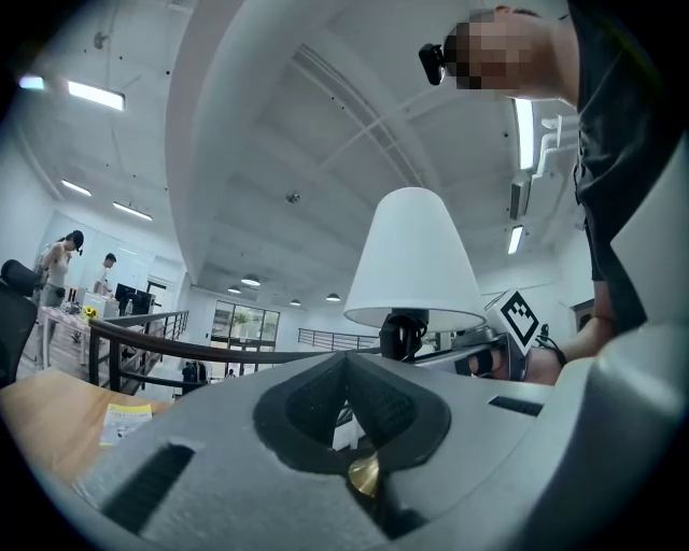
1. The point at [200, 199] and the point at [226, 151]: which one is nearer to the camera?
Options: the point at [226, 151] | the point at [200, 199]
the point at [226, 151]
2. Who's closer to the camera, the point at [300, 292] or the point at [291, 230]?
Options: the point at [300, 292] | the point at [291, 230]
the point at [291, 230]
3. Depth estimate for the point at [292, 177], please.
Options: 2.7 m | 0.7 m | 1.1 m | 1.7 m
2.7 m
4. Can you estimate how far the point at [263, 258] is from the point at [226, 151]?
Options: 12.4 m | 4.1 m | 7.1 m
4.1 m
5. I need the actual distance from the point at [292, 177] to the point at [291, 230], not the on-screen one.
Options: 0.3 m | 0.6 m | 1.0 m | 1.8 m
1.8 m
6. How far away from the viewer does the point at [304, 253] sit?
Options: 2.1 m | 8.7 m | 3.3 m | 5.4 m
5.4 m
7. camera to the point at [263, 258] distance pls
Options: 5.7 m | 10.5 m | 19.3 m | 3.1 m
5.7 m
